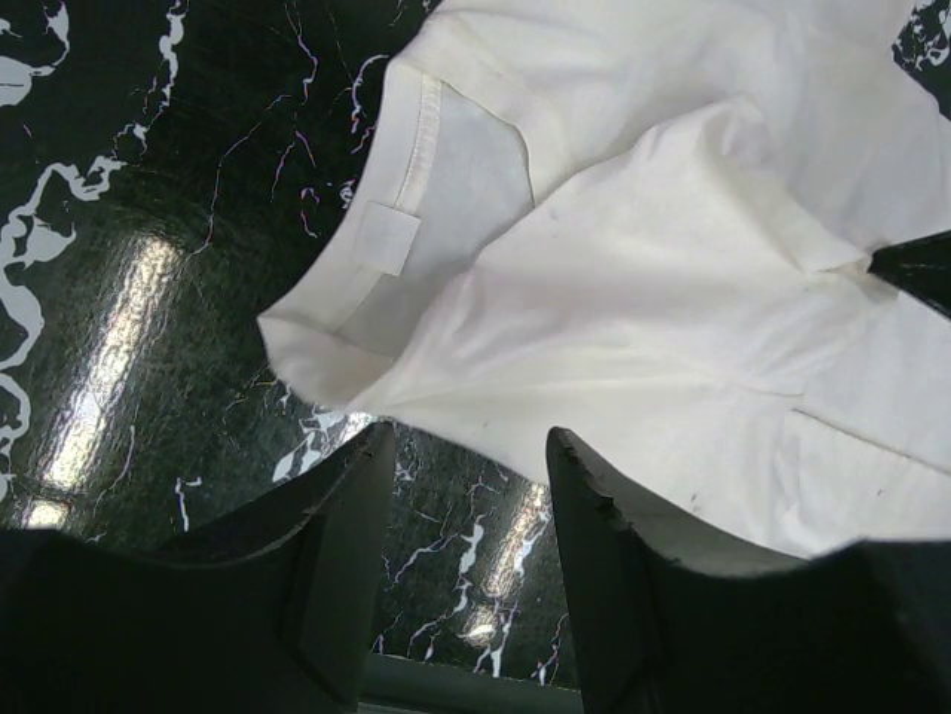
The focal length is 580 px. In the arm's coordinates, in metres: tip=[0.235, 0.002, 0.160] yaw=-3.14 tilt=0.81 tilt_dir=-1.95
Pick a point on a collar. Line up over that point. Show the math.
Collar: pixel (398, 180)
Spot straight below the gripper: (369, 367)
Offset right in the picture ≈ 0.017 m
Offset up in the picture ≈ 0.088 m
Picture right, in the arm's axes = (cos(yaw), sin(yaw)) = (cos(-3.14), sin(-3.14)) = (-1.000, -0.002)
Picture up, in the arm's axes = (-sin(yaw), cos(yaw)) = (0.002, -1.000)
Move = offset right × picture right + offset up × picture up = 0.017 × (-1.000, -0.002) + 0.088 × (0.002, -1.000) = (-0.017, -0.088) m
New position = tip + move = (0.235, 0.002) + (-0.017, -0.088) = (0.218, -0.086) m
Distance to move = √((-0.017)² + (-0.088)²) = 0.090 m
Lined up before the move (within 0.02 m)? 0.090 ≥ 0.02, so no
